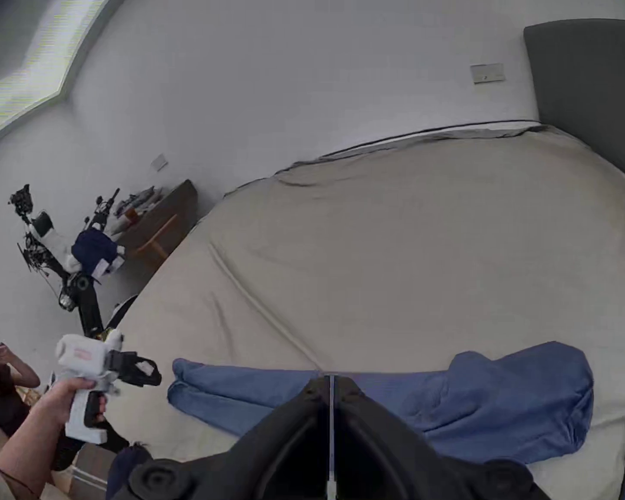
Q1. i need the depth for the point at (494, 131)
Roughly is fine. Reply in plain English.
A1. It's about 775 mm away.

Q2. i need the depth for the point at (172, 324)
Roughly is fine. Reply in plain English.
A2. It's about 639 mm away.

Q3. i need the depth for the point at (337, 337)
Roughly is fine. Reply in plain English.
A3. It's about 382 mm away.

Q4. i need the depth for the point at (113, 280)
Roughly is fine. Reply in plain English.
A4. It's about 1580 mm away.

